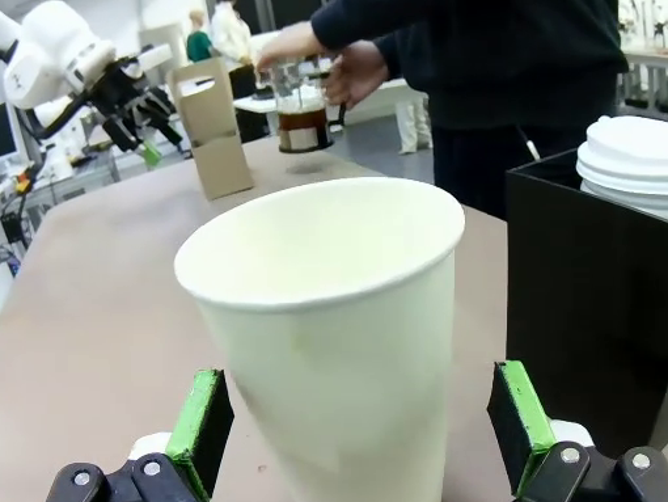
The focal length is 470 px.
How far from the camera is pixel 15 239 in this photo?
205.0 centimetres

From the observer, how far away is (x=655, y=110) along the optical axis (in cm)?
418.6

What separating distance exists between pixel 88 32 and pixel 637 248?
786mm

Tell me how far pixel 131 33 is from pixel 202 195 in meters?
6.06

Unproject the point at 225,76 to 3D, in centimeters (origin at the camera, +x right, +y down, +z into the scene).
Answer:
(-19.5, -31.4, 80.9)

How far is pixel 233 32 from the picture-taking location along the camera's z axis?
160.61 inches

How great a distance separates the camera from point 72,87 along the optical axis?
65.4 centimetres

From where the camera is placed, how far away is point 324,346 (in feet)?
0.36

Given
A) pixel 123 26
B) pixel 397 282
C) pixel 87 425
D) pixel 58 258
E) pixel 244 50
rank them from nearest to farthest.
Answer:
pixel 397 282 < pixel 87 425 < pixel 58 258 < pixel 244 50 < pixel 123 26

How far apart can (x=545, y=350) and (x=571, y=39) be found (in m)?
0.45

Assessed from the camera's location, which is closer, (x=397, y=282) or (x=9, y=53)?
(x=397, y=282)

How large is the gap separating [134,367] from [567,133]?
57.1 centimetres

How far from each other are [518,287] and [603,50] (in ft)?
1.49

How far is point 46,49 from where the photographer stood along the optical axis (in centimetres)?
61.6

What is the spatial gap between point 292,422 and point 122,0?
269.37 inches

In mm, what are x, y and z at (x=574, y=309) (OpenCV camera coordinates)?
(117, 29, 213)

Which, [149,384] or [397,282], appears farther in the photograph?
[149,384]

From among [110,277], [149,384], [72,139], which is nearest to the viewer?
[149,384]

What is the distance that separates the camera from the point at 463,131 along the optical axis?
643 millimetres

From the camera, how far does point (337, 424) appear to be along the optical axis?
0.13 metres

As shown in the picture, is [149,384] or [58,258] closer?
[149,384]

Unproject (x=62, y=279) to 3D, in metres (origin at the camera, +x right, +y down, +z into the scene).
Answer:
(-0.375, 0.039, 0.587)

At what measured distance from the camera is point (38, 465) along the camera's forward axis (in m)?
0.28
